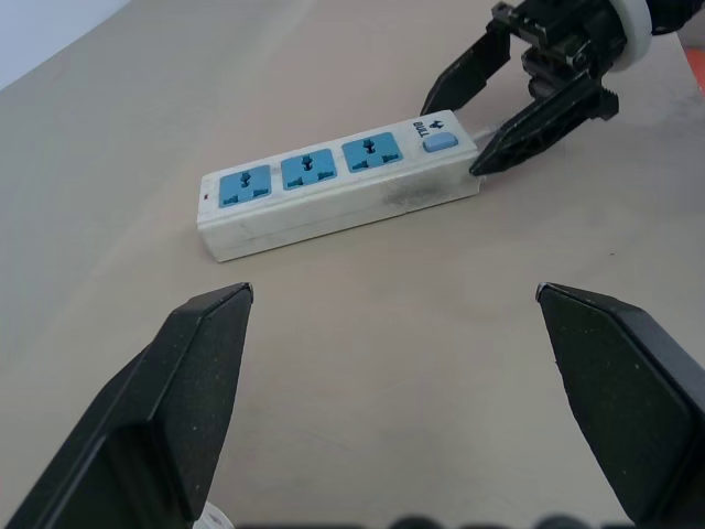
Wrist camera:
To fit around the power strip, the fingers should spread 5.9 centimetres.
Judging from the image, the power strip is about 17.0 centimetres long.
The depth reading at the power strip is 25.6 centimetres.
